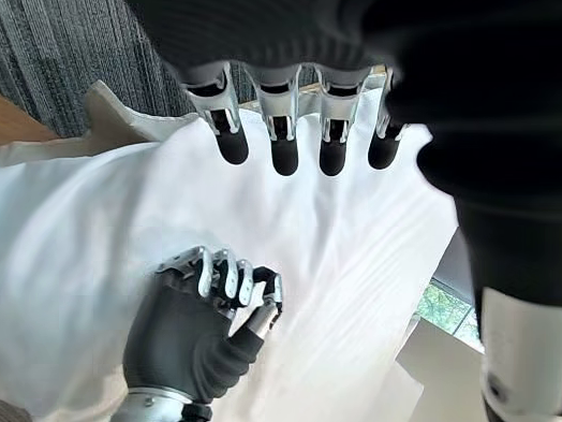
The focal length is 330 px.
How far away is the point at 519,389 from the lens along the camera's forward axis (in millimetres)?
64

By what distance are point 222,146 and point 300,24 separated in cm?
11.2

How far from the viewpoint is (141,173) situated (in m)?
0.307

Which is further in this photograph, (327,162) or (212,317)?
(212,317)

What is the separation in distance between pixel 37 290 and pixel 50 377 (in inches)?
2.68

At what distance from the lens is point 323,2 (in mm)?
59

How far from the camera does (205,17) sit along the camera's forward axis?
0.070m

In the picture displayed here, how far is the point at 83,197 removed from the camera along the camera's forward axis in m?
0.296

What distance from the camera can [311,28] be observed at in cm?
6.7

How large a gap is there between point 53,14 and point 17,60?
0.101 m

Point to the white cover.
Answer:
(73, 231)

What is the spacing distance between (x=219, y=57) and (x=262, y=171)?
294 millimetres

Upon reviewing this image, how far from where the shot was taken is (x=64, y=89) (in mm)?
705

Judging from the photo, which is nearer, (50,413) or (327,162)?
(327,162)

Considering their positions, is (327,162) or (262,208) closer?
(327,162)

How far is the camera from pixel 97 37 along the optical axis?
2.315 ft

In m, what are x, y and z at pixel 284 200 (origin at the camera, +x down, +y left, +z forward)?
(-0.012, -0.005, 0.392)

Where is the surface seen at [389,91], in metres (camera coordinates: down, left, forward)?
(-0.023, -0.021, 0.064)

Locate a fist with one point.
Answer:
[198, 317]
